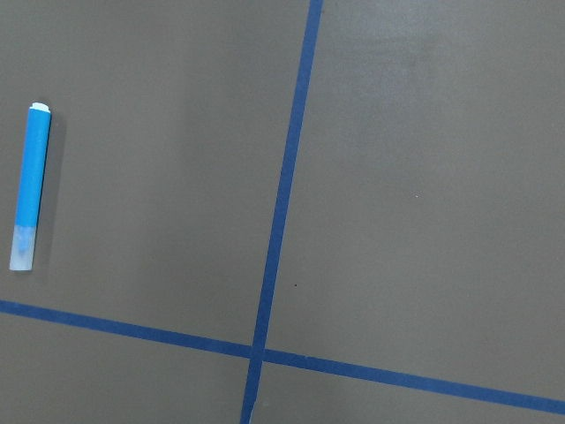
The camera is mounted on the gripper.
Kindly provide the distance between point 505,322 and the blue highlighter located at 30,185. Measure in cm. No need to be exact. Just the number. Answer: 38
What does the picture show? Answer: It shows a single blue marker-like object lying on a gray surface marked with crossing dark blue lines.
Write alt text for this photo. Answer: A blue marker with a pale end lies on a gray surface crossed by dark blue lines.
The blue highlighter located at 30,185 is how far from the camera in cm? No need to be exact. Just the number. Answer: 32
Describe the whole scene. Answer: A plain gray surface is seen from above, with two dark blue lines crossing near the bottom. A bright blue marker-like stick with a whitish lower end lies on the left side. The rest of the surface is empty apart from a few tiny specks.
